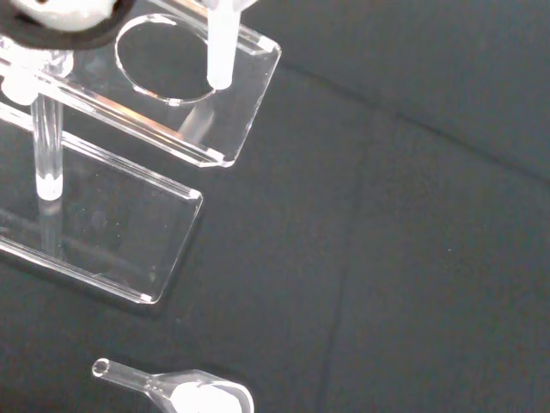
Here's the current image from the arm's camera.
the spot at pixel (64, 316) depth = 35 centimetres
the spot at pixel (216, 318) range from camera = 38 centimetres
the spot at pixel (494, 213) vs the spot at pixel (493, 18) closest = The spot at pixel (494, 213)
true distance the spot at pixel (64, 316) to the spot at pixel (274, 200) = 18 centimetres
